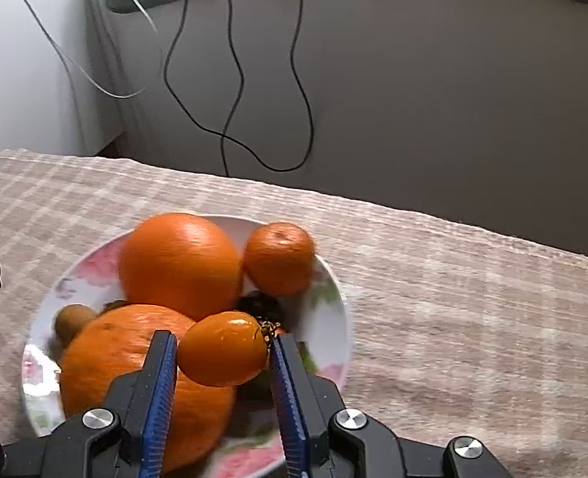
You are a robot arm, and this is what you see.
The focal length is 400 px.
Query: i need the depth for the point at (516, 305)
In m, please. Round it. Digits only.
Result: 0.24
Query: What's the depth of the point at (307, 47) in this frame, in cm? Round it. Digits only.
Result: 51
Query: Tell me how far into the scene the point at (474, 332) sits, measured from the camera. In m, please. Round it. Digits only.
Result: 0.22
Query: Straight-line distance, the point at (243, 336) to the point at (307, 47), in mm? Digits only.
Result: 490
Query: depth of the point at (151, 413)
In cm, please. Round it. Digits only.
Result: 8
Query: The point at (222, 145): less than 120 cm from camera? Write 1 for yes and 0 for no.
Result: 1
